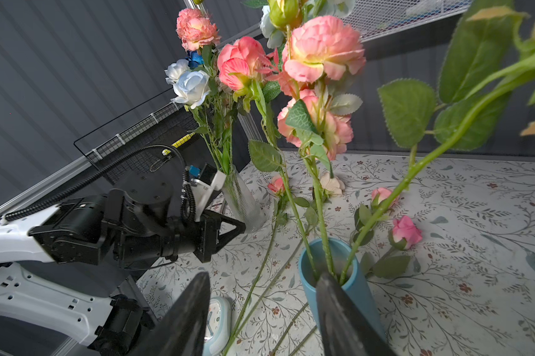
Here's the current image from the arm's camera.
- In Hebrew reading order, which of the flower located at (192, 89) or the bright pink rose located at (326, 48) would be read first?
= the bright pink rose
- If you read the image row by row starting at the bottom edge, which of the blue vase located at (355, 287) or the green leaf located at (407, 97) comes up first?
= the blue vase
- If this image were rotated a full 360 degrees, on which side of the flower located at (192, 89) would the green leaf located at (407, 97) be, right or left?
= right
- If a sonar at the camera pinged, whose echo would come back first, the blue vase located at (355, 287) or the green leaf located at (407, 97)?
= the green leaf
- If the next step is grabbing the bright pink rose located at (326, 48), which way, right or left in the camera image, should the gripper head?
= right
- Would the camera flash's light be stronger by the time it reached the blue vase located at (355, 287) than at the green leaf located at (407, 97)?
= no
